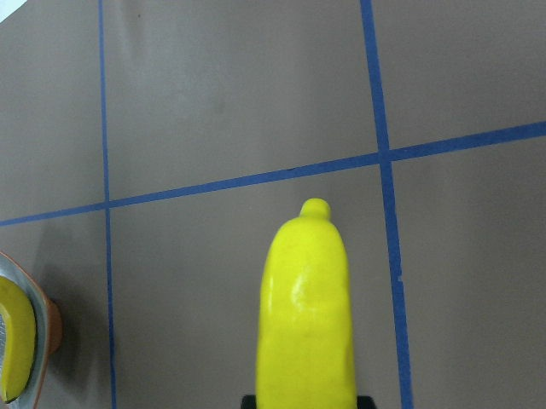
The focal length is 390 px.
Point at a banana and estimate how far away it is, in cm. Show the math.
Location: (304, 361)
Edge pixels: (260, 303), (350, 303)
Span in the image = 350 - 260 = 90 px
True span ≈ 3.2 cm
Distance = focal length * true span / span in the image = 390 * 3.2 / 90 = 13.9 cm
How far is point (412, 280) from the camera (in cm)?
32.1
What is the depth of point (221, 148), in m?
0.442
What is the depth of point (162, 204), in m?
0.494
